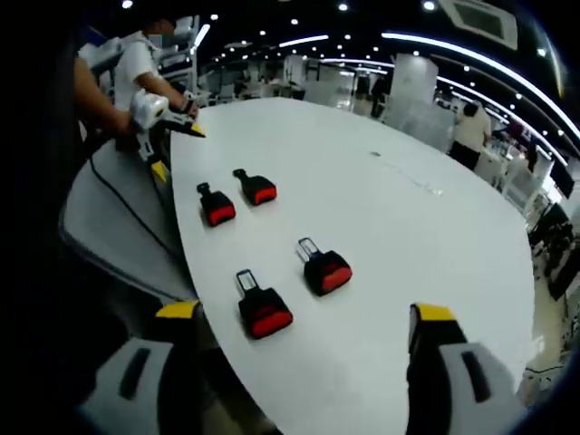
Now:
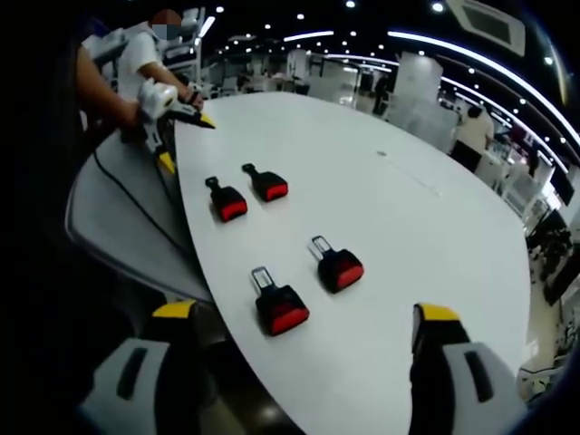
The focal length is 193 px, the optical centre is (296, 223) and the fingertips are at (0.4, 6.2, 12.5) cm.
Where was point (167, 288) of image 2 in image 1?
[158, 292]
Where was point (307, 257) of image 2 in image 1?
[294, 260]
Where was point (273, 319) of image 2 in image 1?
[255, 323]
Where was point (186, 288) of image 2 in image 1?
[175, 292]
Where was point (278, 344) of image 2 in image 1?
[262, 348]
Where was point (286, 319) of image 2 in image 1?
[269, 322]
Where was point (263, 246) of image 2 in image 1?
[251, 250]
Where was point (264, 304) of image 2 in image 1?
[246, 306]
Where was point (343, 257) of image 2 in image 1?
[330, 259]
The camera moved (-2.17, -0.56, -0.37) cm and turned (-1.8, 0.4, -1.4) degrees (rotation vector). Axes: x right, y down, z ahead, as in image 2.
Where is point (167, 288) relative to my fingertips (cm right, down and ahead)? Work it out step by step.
In image 1: (158, 292)
Lens distortion: too large to triangulate
Depth by eye ≈ 15.9 cm
Right of the camera ≈ -13.4 cm
Down from the camera ≈ 6.8 cm
Offset = (right, down, depth) − fingertips = (-13.4, 6.8, 15.9) − (0.4, 6.2, 12.5) = (-13.8, 0.6, 3.4) cm
If I closed now, would that point be between the fingertips? no
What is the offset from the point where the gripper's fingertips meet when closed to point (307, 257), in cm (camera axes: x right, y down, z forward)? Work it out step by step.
In image 1: (294, 260)
Lens distortion: small
Without the rotation = (294, 260) rotated by (1.8, -0.4, 1.4) degrees = (292, 254)
Parallax in x = 292 − 307 = -15 px
Pixels from centre = 292 − 296 = -4 px
Depth = (focal length × move right − pixels from centre × move ahead) / parallax = (193 × (-2.17) − (-4) × (-0.37)) / (-15) = (-418.81 − 1.48) / (-15) = -420.29 / (-15) = 28.0 cm
Right of the camera ≈ 1.7 cm
Down from the camera ≈ 5.1 cm
Offset = (right, down, depth) − fingertips = (1.7, 5.1, 28.0) − (0.4, 6.2, 12.5) = (1.3, -1.1, 15.5) cm
If I closed now, would that point be between the fingertips? no
